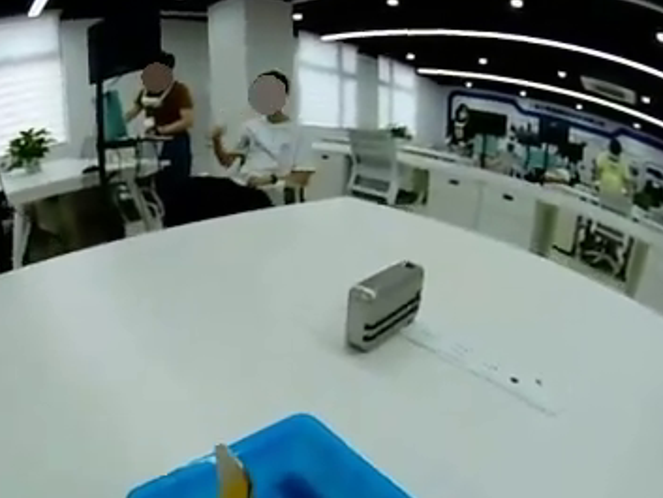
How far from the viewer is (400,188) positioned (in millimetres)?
2984

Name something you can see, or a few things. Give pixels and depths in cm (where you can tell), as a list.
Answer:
- small metal block (384, 305): 39.0 cm
- black tweezers (230, 487)
- power strip (481, 361): 40.1 cm

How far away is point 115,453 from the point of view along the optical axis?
22.2cm

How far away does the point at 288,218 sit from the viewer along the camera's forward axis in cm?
87.9

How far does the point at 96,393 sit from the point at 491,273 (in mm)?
638

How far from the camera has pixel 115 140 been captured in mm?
1530

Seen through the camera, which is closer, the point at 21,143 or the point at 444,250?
the point at 444,250

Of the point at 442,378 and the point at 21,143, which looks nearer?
the point at 442,378

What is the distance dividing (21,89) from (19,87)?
3.4cm

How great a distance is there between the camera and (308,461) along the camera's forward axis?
0.713ft

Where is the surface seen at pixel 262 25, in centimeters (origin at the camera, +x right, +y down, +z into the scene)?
(-51.4, -216.5, 334.1)

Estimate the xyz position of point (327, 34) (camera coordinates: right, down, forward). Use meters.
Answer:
(0.121, -2.992, 4.986)

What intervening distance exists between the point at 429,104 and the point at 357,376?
713.1cm

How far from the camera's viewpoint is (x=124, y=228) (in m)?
2.145

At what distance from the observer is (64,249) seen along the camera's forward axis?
2.249 metres

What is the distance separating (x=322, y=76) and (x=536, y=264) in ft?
16.690

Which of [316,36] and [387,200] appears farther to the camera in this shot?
[316,36]

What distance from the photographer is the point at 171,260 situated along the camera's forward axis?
1.936 ft
